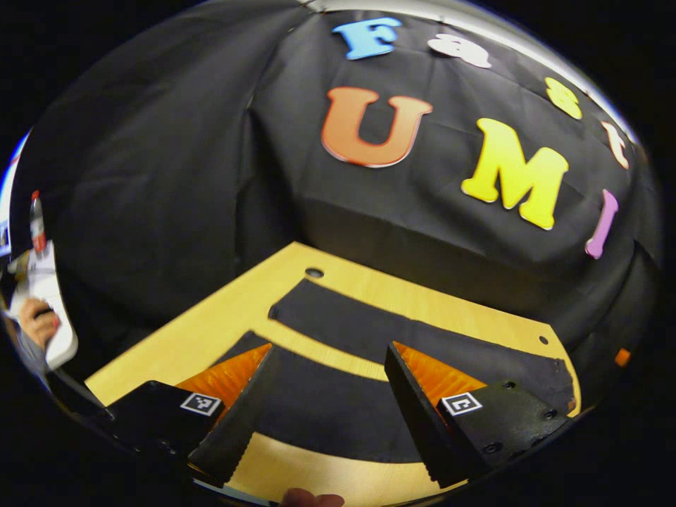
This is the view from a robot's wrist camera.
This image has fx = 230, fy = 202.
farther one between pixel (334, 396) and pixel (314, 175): pixel (314, 175)
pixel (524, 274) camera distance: 21.0 in
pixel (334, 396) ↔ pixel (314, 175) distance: 24.8 in
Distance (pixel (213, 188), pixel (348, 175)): 16.3 in
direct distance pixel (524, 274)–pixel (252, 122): 40.7 in
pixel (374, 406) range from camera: 9.6 in
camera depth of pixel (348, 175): 24.0 in
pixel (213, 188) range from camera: 23.4 in
